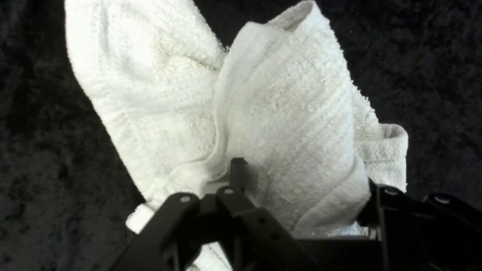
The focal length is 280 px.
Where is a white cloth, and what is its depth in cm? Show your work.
Position in the image: (200, 105)
Opposite edges: (99, 116), (376, 117)
Span in pixels = √((376 − 99)² + (117 − 116)²) = 277 px
Physical span ≈ 15.1 cm
Distance from the camera = focal length × physical span ÷ span in pixels = 280 × 15.1 ÷ 277 = 15.3 cm
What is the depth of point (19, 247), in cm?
18.9
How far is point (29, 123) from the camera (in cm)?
17.8
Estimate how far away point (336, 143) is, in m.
0.123
